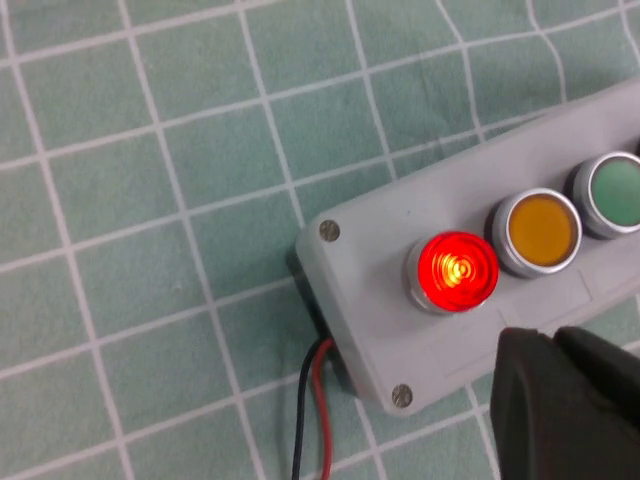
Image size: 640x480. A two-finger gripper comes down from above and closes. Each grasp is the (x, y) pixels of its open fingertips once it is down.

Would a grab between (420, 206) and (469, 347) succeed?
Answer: Yes

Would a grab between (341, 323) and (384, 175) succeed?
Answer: No

